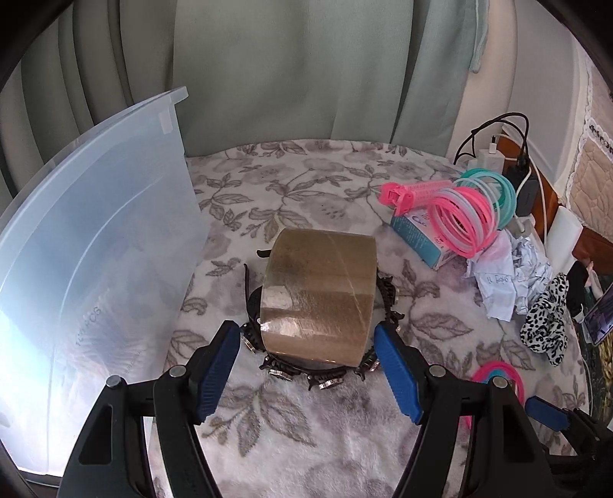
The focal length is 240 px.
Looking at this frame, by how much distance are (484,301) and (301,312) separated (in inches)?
7.20

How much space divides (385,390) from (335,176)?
0.274 meters

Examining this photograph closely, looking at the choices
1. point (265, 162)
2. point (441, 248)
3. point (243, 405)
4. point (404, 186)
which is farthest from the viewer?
point (265, 162)

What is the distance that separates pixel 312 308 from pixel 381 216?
7.29 inches

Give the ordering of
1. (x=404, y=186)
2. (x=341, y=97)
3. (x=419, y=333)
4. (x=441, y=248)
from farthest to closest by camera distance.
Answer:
1. (x=341, y=97)
2. (x=404, y=186)
3. (x=441, y=248)
4. (x=419, y=333)

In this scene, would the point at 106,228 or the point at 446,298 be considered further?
the point at 446,298

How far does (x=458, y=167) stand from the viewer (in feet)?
1.151

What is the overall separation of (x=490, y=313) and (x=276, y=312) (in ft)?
0.590

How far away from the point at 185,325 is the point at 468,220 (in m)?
0.244

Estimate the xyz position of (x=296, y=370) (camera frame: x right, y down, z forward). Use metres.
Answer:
(-0.006, 0.074, 0.150)

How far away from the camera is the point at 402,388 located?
0.248ft

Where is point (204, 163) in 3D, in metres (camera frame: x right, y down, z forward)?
(-0.181, -0.181, 0.370)

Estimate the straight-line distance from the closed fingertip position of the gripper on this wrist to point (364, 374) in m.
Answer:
0.066

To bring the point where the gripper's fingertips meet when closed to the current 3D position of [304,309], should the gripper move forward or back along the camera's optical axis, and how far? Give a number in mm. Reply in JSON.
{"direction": "back", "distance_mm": 20}

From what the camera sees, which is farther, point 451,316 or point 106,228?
point 451,316

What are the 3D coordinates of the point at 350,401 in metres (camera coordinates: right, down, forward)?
(0.031, 0.095, 0.140)

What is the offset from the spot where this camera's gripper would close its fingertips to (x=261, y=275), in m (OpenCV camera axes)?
(-0.039, -0.024, 0.082)

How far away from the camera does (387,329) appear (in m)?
0.103

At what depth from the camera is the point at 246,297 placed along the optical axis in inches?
7.56

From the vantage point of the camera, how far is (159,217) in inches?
5.96

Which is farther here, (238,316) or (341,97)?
(341,97)

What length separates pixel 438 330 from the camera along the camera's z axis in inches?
6.57

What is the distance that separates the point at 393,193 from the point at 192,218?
19.7 cm

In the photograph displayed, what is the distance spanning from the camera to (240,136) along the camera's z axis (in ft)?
1.197

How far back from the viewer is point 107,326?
9.8 centimetres

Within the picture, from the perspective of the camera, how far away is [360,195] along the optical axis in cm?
28.3

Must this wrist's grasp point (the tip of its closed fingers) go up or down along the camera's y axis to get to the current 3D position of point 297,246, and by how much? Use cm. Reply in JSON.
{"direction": "up", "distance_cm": 4.4}
